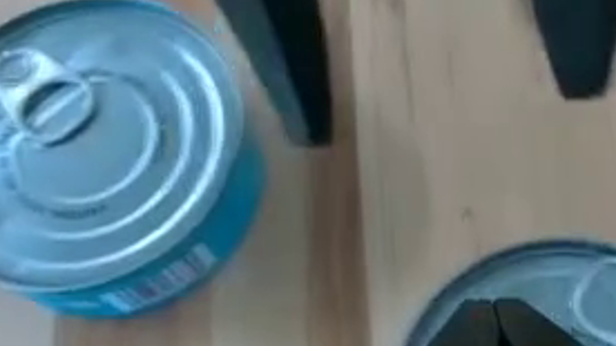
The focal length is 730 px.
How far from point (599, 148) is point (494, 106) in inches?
1.38

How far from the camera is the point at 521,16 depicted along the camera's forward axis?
0.234 metres

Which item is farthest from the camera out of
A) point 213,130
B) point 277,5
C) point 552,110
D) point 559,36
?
point 552,110

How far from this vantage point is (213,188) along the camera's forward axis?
19.0 cm

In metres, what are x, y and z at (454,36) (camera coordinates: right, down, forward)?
(0.048, -0.044, 0.235)

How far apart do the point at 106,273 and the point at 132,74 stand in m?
0.055

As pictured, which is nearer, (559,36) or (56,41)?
(559,36)

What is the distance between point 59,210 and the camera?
19.3cm

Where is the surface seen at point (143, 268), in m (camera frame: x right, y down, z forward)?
(-0.039, 0.024, 0.185)

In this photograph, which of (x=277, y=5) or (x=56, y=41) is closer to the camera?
(x=277, y=5)

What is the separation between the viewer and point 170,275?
0.633 feet

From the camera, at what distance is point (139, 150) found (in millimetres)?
197

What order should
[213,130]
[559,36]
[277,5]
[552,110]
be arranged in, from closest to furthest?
[277,5] < [559,36] < [213,130] < [552,110]

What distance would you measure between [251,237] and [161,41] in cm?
6.0

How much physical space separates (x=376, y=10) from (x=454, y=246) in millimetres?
87

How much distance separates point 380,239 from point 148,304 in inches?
2.58

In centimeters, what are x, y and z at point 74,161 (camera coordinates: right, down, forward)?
(-5.8, -0.3, 19.8)

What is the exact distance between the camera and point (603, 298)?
0.162m

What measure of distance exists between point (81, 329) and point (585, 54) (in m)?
0.154

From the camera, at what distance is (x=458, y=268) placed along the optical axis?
0.663 ft

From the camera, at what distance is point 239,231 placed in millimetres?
206

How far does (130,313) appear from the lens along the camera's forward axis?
0.670 ft
